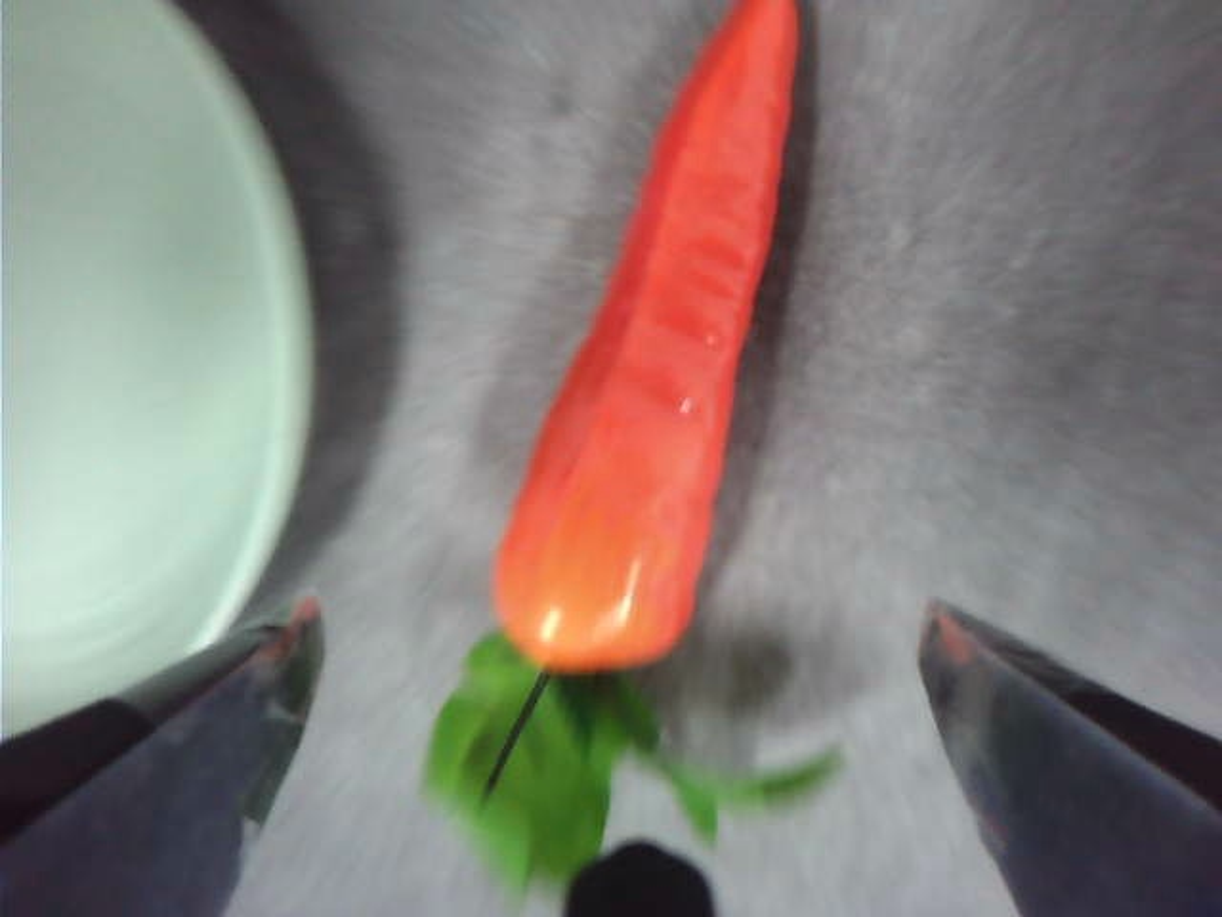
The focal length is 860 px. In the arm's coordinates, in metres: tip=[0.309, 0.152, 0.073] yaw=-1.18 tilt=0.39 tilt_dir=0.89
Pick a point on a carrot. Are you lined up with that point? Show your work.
Carrot: at (650, 383)
Where the gripper would land: (656, 585)
Error right in the image: about -0.002 m
Error up in the image: about 0.040 m
Image right, in the arm's axes = (cos(yaw), sin(yaw)) = (cos(-1.18), sin(-1.18)) = (0.381, -0.925)
Image up, in the arm's axes = (-sin(yaw), cos(yaw)) = (0.925, 0.381)
Move = error right * image right + error up * image up = -0.002 * (0.381, -0.925) + 0.040 * (0.925, 0.381) = (0.036, 0.017) m
Goal = tip + move = (0.309, 0.152) + (0.036, 0.017) = (0.345, 0.169) m
Distance to move = sqrt(0.036^2 + 0.017^2) = 0.040 m
Lined up (within 0.02 m)? 0.040 >= 0.02, so no
